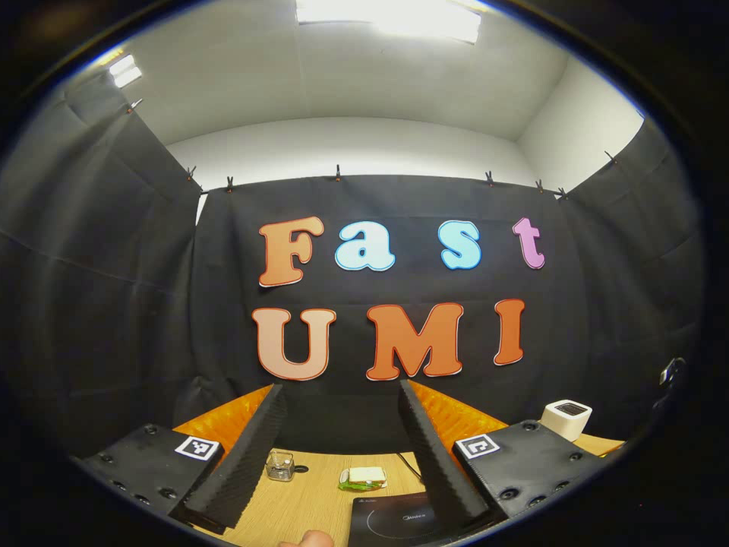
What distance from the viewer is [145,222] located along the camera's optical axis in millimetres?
569

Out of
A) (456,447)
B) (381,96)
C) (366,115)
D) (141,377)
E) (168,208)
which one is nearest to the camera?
(456,447)

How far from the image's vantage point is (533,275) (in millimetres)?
956

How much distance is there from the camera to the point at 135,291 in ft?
1.69

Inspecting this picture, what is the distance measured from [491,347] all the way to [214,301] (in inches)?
46.55

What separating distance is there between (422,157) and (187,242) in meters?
2.19

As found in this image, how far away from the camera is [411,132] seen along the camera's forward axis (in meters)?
2.20

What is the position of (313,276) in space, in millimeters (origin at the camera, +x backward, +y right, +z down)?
(-956, -205, 15)

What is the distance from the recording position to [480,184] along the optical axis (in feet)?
3.67

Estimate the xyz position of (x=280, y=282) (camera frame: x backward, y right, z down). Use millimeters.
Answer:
(-947, -341, 40)

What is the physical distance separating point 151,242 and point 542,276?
1.67 metres

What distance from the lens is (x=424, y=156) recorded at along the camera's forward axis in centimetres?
212.1

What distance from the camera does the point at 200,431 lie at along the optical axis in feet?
0.22

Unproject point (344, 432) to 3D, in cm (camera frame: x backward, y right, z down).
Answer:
(-74.0, -5.5, 68.9)

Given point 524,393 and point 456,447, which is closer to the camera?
point 456,447

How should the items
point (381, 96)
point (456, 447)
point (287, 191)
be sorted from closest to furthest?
point (456, 447) < point (287, 191) < point (381, 96)

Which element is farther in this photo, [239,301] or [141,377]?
[239,301]

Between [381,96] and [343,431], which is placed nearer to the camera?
[343,431]

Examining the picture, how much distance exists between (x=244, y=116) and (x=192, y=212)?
2.01 meters

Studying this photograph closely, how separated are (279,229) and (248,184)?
0.42 metres

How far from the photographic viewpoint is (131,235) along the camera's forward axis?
0.50 meters

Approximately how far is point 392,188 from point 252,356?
1070 mm

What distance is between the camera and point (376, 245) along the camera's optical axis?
3.292 feet
